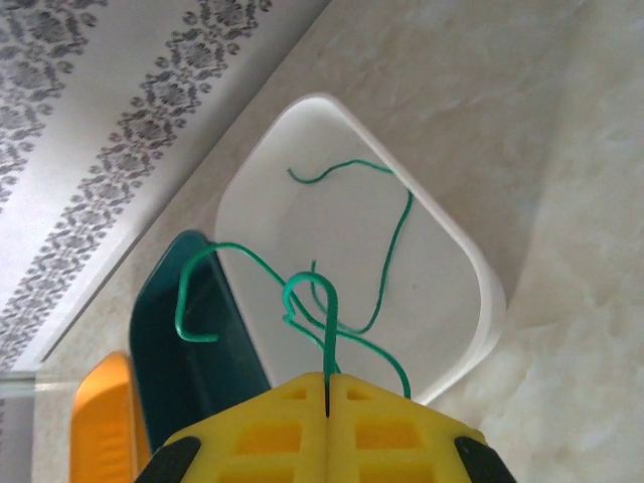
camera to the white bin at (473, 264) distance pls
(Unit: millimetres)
199 mm
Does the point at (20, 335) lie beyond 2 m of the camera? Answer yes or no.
no
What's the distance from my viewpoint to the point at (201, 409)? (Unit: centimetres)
40.9 cm
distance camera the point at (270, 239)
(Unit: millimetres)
388 mm
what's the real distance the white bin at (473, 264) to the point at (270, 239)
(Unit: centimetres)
22.8 cm
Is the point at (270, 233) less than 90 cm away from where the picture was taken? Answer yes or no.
yes
